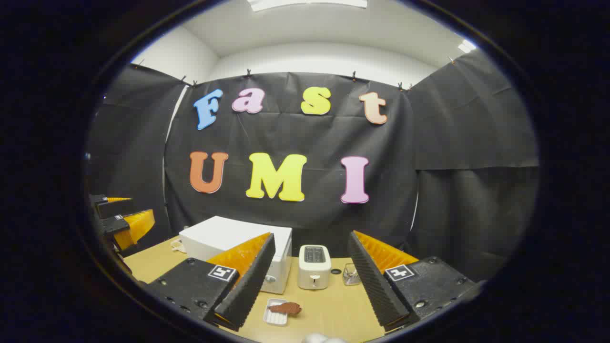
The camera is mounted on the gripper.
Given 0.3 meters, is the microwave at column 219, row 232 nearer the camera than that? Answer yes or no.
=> No
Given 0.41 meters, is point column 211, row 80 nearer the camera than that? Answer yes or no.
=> No
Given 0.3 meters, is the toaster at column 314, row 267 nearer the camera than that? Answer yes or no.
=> No
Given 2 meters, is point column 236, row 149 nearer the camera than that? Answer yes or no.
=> Yes
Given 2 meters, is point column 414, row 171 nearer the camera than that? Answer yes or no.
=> Yes
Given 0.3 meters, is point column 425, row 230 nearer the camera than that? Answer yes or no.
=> No
